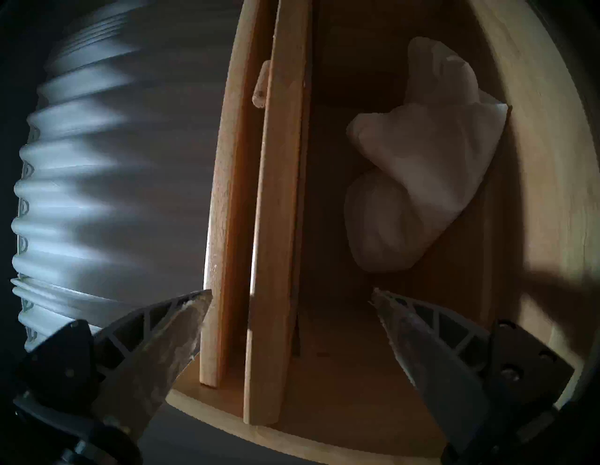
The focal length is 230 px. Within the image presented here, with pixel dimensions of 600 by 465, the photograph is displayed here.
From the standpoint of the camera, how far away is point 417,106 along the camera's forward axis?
0.223m

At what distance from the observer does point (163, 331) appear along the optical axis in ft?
0.235

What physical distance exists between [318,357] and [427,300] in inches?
5.23

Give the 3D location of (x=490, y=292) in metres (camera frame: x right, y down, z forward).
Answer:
(0.142, 0.045, 0.146)

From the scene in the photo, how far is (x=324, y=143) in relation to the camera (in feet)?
1.372

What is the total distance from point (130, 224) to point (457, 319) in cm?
127.0

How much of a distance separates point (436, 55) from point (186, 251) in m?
1.056

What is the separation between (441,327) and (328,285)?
0.330m

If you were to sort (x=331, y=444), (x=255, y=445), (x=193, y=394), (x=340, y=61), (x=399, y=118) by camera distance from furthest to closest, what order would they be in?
(x=255, y=445) > (x=340, y=61) > (x=399, y=118) > (x=193, y=394) > (x=331, y=444)

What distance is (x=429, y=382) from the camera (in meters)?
0.066

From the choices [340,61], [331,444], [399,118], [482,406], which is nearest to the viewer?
[482,406]

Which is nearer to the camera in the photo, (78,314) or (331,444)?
(331,444)

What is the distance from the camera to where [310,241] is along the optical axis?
0.409 meters

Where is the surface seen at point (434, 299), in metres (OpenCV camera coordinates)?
(0.139, 0.069, 0.216)

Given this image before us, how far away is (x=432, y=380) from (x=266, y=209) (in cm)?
9.5

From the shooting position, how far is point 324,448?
0.309ft

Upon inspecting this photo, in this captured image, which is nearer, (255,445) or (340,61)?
(340,61)

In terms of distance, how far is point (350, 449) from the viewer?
91 mm

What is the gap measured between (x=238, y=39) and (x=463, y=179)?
7.96 inches

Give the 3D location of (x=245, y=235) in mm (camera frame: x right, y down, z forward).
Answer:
(-37, 3, 165)

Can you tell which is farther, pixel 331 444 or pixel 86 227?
pixel 86 227

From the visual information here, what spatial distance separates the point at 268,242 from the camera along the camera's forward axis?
110 mm

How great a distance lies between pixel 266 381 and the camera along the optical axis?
0.106m
